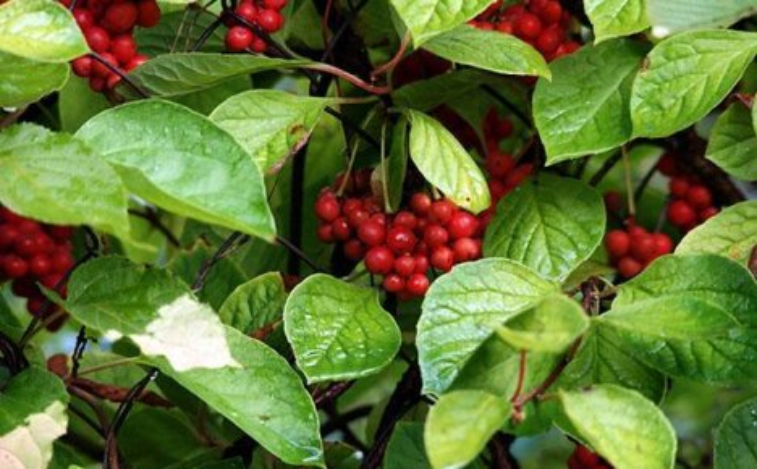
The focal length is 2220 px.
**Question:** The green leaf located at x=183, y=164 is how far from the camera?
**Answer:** approximately 572 millimeters

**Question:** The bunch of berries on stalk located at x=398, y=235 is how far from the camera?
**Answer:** approximately 688 millimeters

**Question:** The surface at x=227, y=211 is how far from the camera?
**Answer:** approximately 560 millimeters

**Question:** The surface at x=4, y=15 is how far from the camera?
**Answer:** approximately 581 millimeters

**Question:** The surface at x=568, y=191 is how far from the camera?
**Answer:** approximately 709 millimeters

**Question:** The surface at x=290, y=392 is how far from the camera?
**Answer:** approximately 623 millimeters

